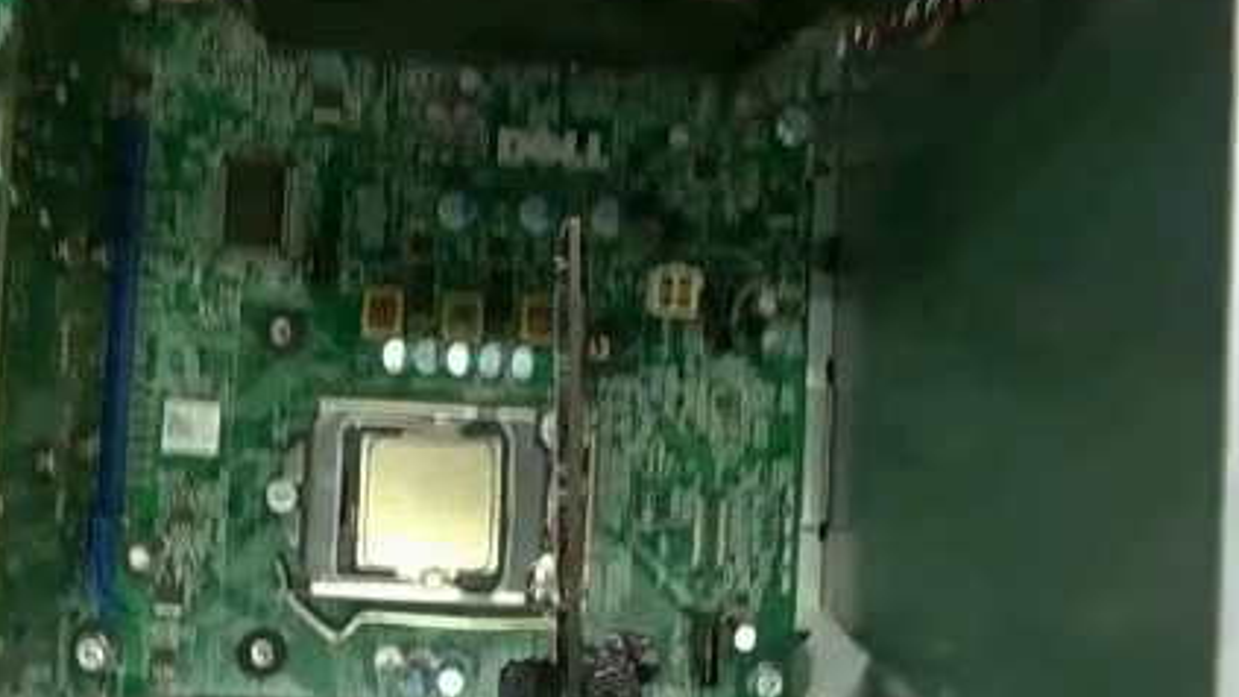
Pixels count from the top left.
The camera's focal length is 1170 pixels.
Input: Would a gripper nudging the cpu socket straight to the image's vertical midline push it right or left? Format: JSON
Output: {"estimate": "right"}
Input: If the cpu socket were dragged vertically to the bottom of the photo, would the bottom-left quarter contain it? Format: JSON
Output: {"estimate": "yes"}
